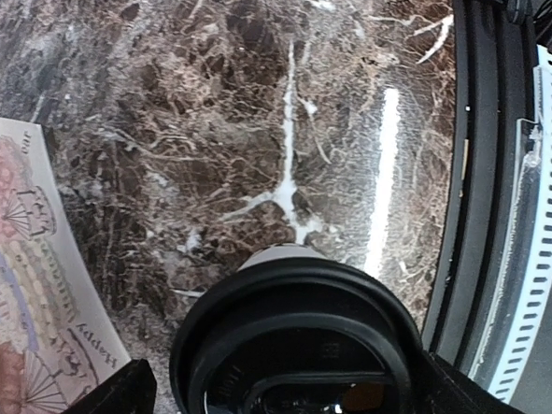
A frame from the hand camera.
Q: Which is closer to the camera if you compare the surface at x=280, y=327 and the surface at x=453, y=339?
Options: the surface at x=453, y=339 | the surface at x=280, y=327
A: the surface at x=280, y=327
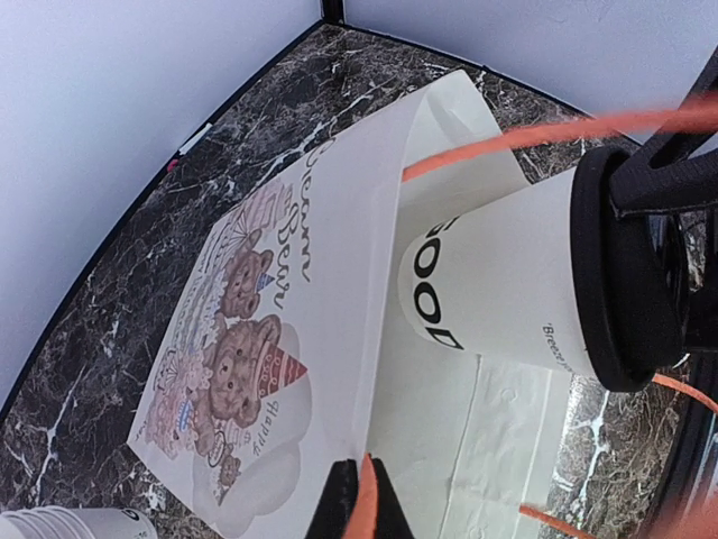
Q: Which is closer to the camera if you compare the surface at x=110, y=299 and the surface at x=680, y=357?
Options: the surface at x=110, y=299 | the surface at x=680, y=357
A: the surface at x=680, y=357
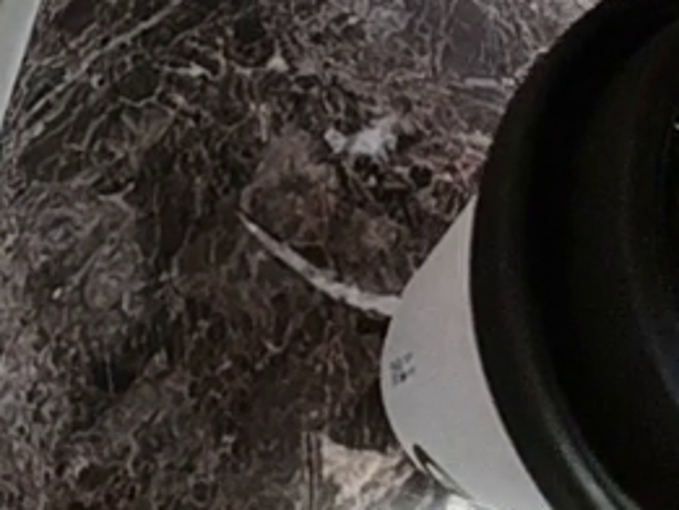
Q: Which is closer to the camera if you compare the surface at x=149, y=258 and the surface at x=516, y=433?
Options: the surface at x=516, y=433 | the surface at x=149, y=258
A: the surface at x=516, y=433
